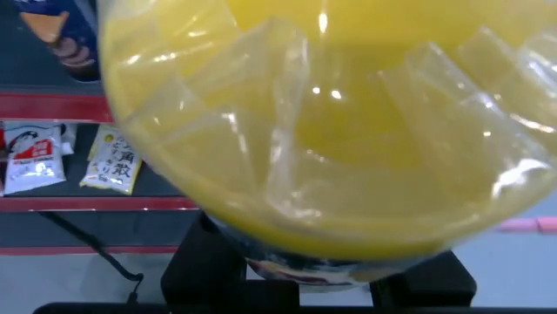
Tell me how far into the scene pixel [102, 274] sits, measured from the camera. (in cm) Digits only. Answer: 108.5
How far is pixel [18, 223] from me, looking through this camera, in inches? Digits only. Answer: 41.8
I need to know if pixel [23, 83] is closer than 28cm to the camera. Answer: No
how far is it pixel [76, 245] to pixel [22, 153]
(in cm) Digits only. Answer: 48.3
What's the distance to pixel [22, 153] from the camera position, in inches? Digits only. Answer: 28.2
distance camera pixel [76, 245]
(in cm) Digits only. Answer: 105.3
